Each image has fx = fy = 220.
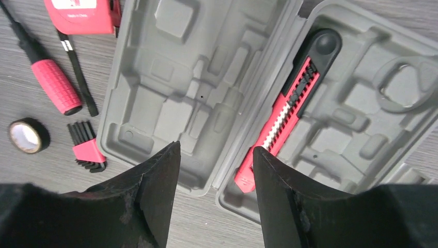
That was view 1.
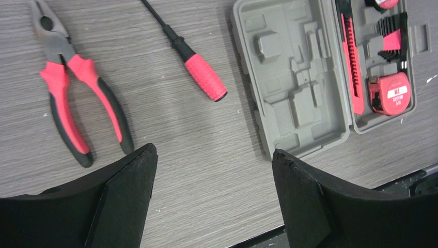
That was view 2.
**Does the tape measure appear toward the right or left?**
right

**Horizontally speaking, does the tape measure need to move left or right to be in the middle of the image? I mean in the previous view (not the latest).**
right

